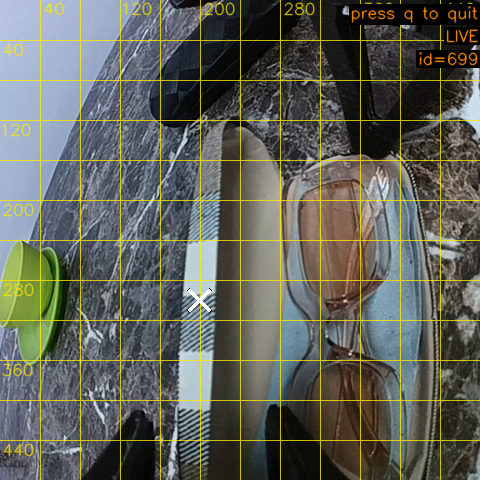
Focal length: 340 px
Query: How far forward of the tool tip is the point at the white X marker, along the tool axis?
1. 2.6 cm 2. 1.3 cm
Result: 2.
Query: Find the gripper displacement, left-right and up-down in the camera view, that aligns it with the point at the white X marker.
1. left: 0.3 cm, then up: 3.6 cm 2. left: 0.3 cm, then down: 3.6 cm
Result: 1.
